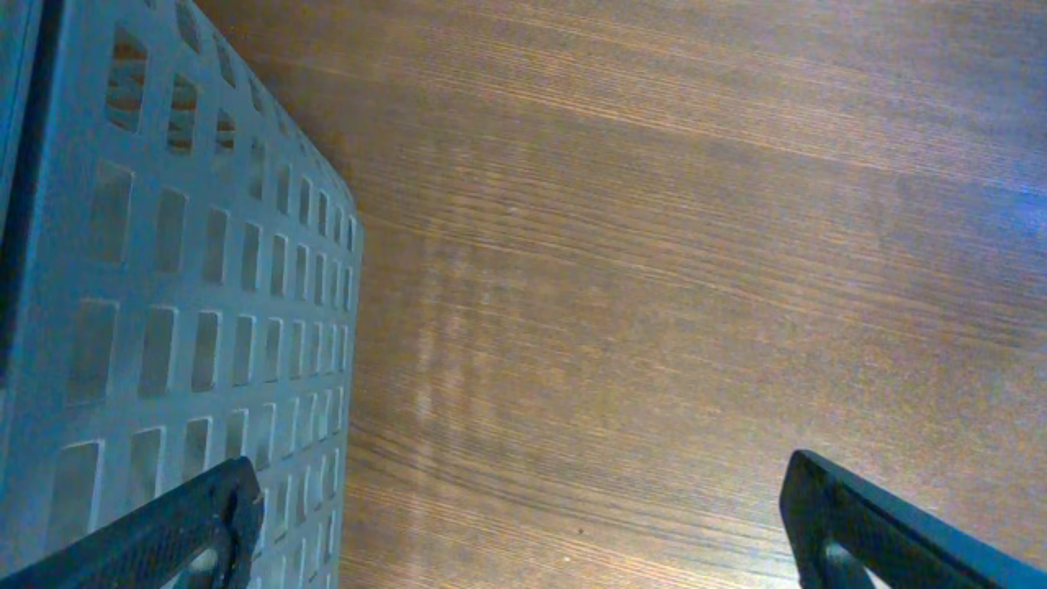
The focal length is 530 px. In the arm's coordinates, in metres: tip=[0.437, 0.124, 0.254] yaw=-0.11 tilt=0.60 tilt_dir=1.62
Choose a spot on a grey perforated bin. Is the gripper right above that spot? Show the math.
Grey perforated bin: pixel (166, 329)
Going straight down, the gripper lands at: (567, 399)
Gap right in the image ≈ -0.114 m
Gap up in the image ≈ 0.031 m
Image right, in the arm's axes = (cos(yaw), sin(yaw)) = (cos(-0.11), sin(-0.11)) = (0.994, -0.110)
Image up, in the arm's axes = (-sin(yaw), cos(yaw)) = (0.110, 0.994)
Move = gap right * image right + gap up * image up = -0.114 * (0.994, -0.110) + 0.031 * (0.110, 0.994) = (-0.110, 0.043) m
Goal = tip + move = (0.437, 0.124) + (-0.110, 0.043) = (0.327, 0.167) m
Length of the move = sqrt((-0.110)^2 + 0.043^2) = 0.118 m
Lined up (within 0.02 m)? 0.118 >= 0.02, so no
